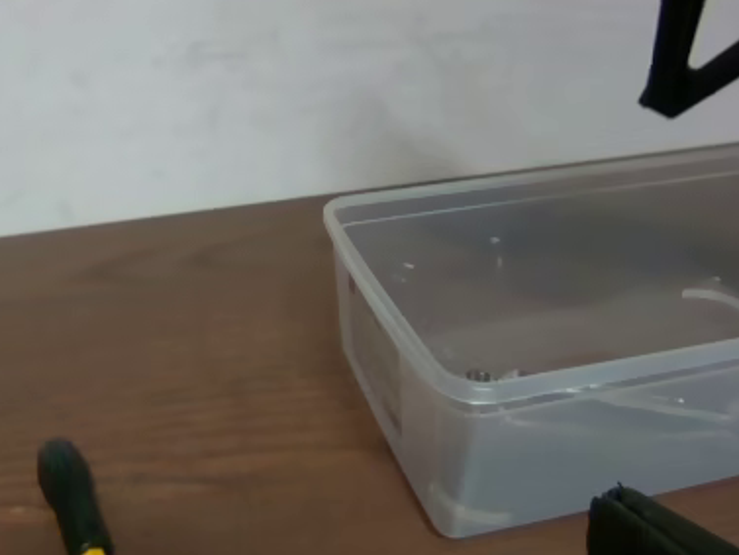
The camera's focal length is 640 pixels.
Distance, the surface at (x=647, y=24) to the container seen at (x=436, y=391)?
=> 21.5 inches
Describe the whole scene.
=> An open, see-through plastic container sits on a brown wooden surface in front of a whitish wall, with a few small bits inside it. Something with a dark handle lies to its left. Black parts, probably the gripper's, reach in at the right edge.
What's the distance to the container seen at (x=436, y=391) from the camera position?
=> 9.5 inches
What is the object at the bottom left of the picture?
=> A dark handle with a bit of yellow
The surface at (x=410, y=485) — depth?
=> 12.6 inches
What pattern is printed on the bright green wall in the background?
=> The wall is whitish, not green, and has no printed pattern.
